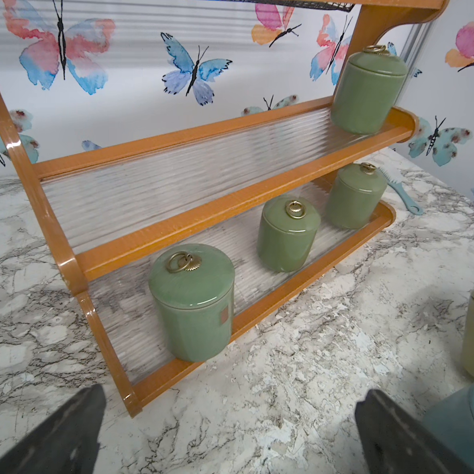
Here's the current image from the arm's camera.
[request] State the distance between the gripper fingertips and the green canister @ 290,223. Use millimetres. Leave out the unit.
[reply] 253
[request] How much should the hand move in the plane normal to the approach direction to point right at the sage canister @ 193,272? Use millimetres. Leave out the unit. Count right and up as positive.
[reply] -30, -40
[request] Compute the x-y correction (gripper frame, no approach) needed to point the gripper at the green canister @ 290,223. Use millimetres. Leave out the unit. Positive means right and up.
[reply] 75, -37
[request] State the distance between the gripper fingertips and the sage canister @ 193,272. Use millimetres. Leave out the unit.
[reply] 149
